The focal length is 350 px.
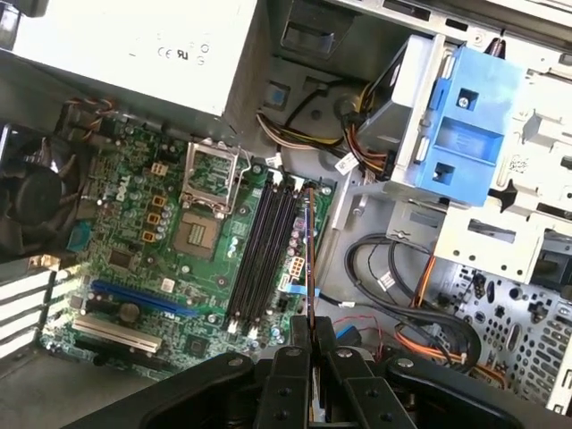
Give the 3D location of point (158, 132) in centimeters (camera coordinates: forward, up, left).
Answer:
(35.2, 8.5, 12.8)

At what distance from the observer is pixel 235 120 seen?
0.246 m

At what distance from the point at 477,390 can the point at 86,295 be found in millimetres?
369

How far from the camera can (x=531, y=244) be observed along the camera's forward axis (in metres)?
0.209

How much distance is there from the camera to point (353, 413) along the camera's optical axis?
8.0 cm

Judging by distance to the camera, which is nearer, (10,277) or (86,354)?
(10,277)

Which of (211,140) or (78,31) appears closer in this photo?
(78,31)

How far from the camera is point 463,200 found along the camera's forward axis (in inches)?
7.81

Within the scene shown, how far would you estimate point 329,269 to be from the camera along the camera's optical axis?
369 mm

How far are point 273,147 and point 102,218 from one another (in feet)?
0.613

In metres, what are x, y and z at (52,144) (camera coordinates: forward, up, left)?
(0.253, 0.053, 0.169)

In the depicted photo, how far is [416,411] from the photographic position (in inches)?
4.04

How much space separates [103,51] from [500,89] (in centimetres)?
22.9

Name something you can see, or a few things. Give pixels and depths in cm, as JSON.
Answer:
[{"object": "processor socket", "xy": [201, 234], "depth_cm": 35.3}, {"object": "light-blue drive-bay latch", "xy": [464, 134], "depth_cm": 20.2}]

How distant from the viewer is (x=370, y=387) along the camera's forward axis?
0.089 m

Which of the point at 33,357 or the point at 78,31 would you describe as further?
the point at 33,357

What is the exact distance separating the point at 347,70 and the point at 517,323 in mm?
253

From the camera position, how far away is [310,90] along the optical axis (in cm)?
35.6
